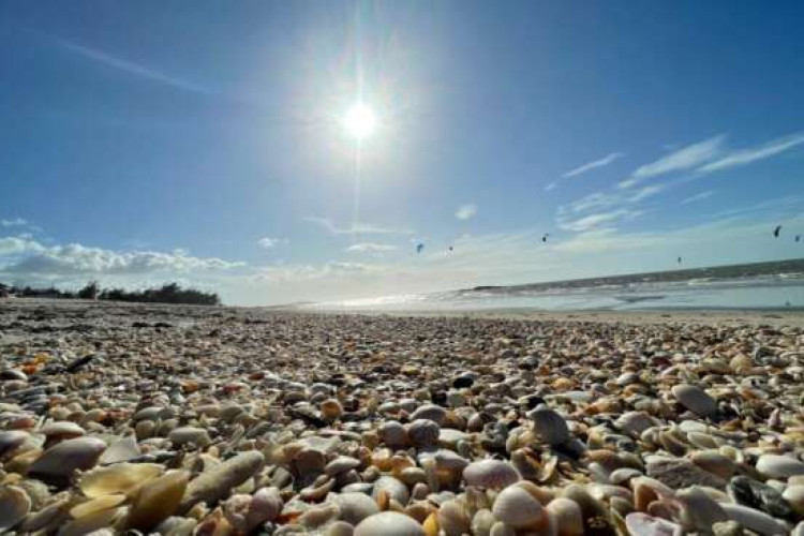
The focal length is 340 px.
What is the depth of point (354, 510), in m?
0.149
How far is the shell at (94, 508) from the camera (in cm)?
14.1
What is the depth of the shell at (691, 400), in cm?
25.8
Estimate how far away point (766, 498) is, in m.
0.150
